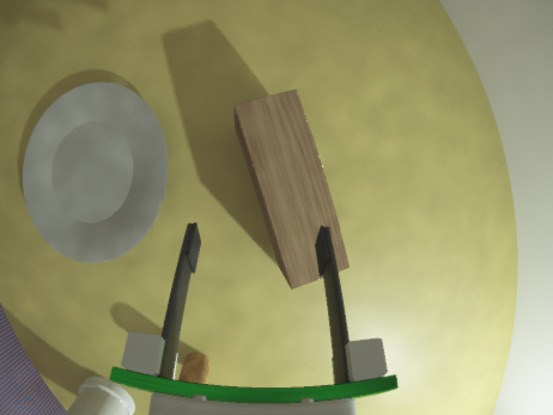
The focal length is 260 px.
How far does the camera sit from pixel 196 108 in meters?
0.264

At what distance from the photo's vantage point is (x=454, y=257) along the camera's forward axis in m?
0.331

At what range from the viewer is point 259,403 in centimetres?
6.8

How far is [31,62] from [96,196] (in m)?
0.253

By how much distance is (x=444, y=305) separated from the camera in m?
0.335

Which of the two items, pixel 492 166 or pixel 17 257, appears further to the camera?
pixel 492 166

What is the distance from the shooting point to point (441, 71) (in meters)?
0.312

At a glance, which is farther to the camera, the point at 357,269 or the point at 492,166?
the point at 492,166

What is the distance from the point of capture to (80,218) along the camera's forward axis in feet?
0.805

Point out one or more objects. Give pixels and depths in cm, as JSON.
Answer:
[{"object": "cylinder", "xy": [195, 368], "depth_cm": 24.5}, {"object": "block", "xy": [289, 183], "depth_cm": 21.2}, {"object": "plate", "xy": [96, 172], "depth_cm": 24.6}]

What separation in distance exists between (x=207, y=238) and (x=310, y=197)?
12.6cm

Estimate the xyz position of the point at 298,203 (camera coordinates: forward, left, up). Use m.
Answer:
(0.214, -0.018, 0.003)

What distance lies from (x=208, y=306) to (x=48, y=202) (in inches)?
9.34

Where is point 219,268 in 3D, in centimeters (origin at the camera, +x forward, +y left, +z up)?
(27.8, 6.2, -6.8)

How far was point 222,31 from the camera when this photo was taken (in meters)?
0.261

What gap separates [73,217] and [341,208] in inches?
12.57

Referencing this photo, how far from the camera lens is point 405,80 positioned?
0.302 metres

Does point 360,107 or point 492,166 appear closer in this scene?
point 360,107
